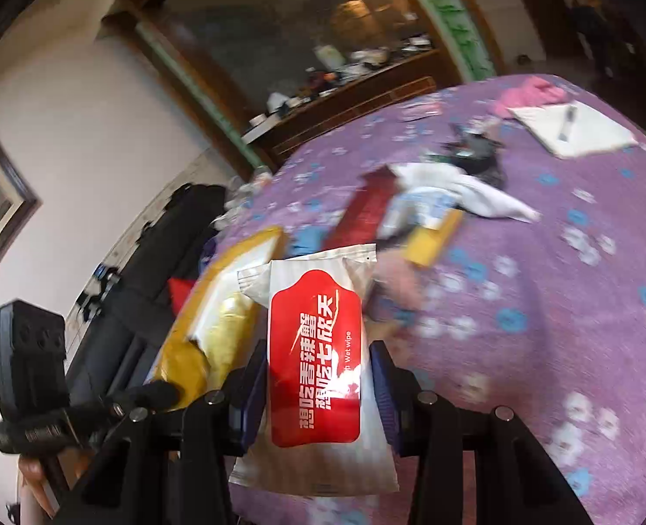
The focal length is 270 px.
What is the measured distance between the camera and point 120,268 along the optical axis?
3.887 feet

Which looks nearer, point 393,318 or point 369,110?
point 393,318

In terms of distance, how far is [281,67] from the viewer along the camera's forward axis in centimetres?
126.1

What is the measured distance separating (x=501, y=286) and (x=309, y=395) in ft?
0.581

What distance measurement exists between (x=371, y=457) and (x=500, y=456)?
0.179ft

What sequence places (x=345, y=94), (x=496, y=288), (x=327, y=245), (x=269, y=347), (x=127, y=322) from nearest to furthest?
(x=269, y=347) < (x=496, y=288) < (x=327, y=245) < (x=127, y=322) < (x=345, y=94)

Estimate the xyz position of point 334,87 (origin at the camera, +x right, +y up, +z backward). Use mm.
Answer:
(61, 878, -1132)

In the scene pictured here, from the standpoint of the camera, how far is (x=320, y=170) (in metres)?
0.593

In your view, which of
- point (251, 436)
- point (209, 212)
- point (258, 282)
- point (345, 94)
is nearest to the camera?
point (251, 436)

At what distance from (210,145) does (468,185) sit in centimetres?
203.9

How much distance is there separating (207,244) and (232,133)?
843mm

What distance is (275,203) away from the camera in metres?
0.599

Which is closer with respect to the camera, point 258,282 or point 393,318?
point 258,282

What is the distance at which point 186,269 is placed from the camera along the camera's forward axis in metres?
1.267

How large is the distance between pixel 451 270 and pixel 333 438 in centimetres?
18.7

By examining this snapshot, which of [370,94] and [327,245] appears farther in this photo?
[370,94]

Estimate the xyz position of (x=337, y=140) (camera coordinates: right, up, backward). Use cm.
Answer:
(4.0, 34.2, -69.6)

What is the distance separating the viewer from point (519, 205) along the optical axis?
0.197 m

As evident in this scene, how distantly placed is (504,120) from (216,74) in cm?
166.9

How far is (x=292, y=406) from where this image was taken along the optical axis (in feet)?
0.312

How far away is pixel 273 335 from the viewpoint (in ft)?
0.354

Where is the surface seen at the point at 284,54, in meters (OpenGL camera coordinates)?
(-0.218, 1.207, -1.194)

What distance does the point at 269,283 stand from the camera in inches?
5.10
